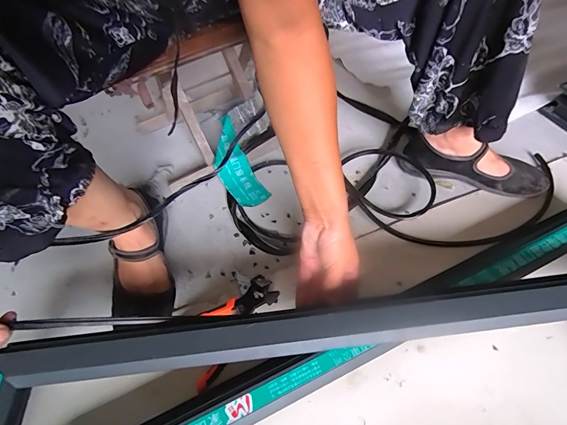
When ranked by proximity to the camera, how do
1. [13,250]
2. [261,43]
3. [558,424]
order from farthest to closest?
[558,424] → [261,43] → [13,250]

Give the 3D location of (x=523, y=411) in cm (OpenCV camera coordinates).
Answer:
(30.4, 25.2, 43.2)

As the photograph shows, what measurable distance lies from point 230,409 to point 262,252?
0.252m

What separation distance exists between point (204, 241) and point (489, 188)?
0.525 m

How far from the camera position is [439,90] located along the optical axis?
0.512 metres

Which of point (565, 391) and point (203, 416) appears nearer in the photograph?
point (203, 416)

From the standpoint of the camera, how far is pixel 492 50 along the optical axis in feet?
1.447

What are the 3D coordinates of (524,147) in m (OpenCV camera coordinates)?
(0.499, -0.134, 0.708)

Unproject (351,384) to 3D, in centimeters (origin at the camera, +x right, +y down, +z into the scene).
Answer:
(9.0, 22.9, 45.5)

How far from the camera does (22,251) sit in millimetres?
305

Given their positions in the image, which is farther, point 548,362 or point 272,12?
point 548,362

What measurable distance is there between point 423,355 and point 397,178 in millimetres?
331

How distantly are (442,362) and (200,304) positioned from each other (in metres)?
0.359

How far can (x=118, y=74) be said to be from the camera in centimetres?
38.1

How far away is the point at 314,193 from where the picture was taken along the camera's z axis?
412 mm

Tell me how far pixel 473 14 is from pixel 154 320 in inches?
20.74

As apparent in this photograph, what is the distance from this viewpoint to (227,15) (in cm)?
49.0

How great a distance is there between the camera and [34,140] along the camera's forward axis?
10.41 inches

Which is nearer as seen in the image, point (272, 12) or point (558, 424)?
point (272, 12)

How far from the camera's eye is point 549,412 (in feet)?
1.407

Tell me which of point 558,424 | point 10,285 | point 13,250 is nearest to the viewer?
point 13,250

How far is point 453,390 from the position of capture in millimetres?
450

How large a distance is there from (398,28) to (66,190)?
428mm
